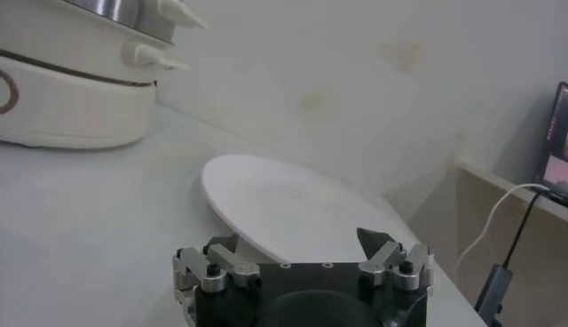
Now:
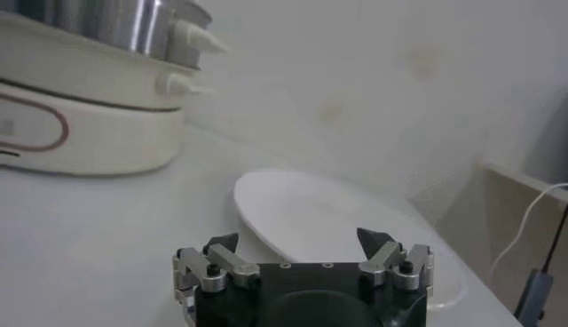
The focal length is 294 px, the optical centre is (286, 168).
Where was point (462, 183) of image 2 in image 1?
[435, 181]
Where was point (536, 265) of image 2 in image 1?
[498, 261]
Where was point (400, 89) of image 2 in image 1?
[381, 84]
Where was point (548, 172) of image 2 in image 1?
[514, 173]
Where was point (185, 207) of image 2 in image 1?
[148, 187]
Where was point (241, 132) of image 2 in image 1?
[219, 118]
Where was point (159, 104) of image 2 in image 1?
[126, 76]
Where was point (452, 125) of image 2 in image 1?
[428, 124]
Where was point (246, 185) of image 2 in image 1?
[216, 168]
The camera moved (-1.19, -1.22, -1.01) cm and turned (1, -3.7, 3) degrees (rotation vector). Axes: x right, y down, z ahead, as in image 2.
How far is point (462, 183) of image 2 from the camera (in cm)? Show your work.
Match in image 1: (435, 181)
Lens distortion: small
Corrected for the turn = (435, 181) rotated by (-1, 3.7, -3) degrees = (460, 178)
Shift in y = 178 - 183 = -5 px, too small to triangulate
Estimated depth: about 72.0 cm
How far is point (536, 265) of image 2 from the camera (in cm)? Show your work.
Match in image 1: (498, 261)
Lens distortion: small
Corrected for the turn = (498, 261) rotated by (-1, 3.7, -3) degrees = (535, 259)
Shift in y = 259 - 265 = -6 px, too small to triangulate
Estimated depth: about 51.9 cm
